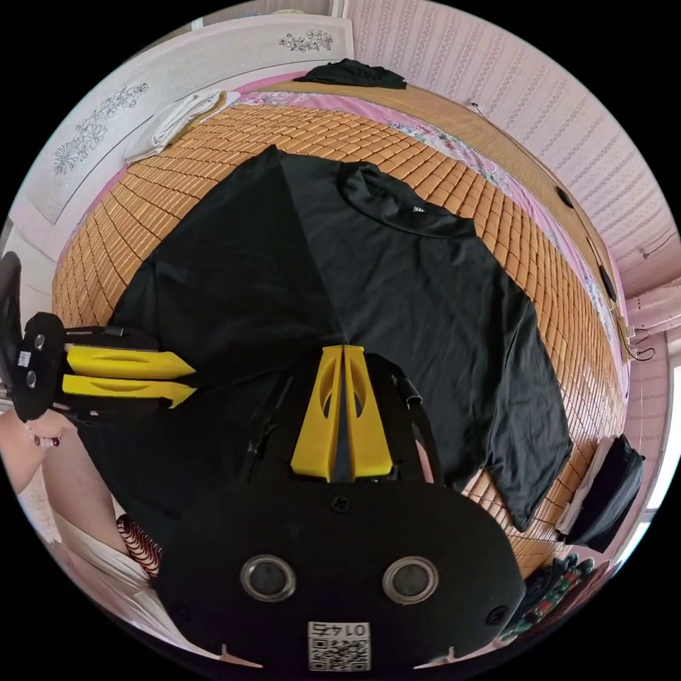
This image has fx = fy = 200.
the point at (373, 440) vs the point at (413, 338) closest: the point at (373, 440)
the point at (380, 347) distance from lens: 7.2 inches
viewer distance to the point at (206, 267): 6.9 inches
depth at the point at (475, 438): 6.9 inches
